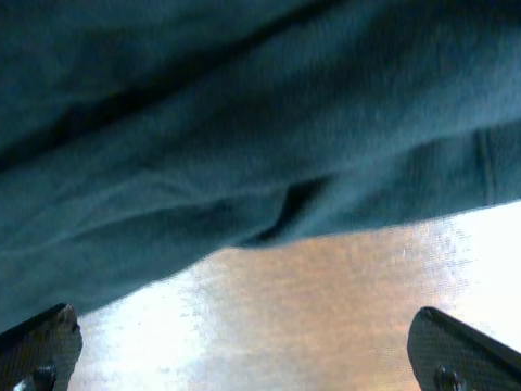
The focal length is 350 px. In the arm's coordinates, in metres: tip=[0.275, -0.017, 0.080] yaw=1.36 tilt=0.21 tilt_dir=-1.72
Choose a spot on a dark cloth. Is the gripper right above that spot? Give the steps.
Dark cloth: at (137, 135)
Spot straight below the gripper: (282, 194)
Gap right in the image ≈ -0.068 m
Gap up in the image ≈ 0.026 m
Image right, in the arm's axes = (cos(yaw), sin(yaw)) = (cos(1.36), sin(1.36)) = (0.209, 0.978)
Image up, in the arm's axes = (-sin(yaw), cos(yaw)) = (-0.978, 0.209)
Move = gap right × image right + gap up × image up = -0.068 × (0.209, 0.978) + 0.026 × (-0.978, 0.209) = (-0.040, -0.061) m
Target = tip + move = (0.275, -0.017) + (-0.040, -0.061) = (0.235, -0.078) m
Length of the move = √((-0.040)² + (-0.061)²) = 0.073 m
Lined up (within 0.02 m)? 0.073 ≥ 0.02, so no
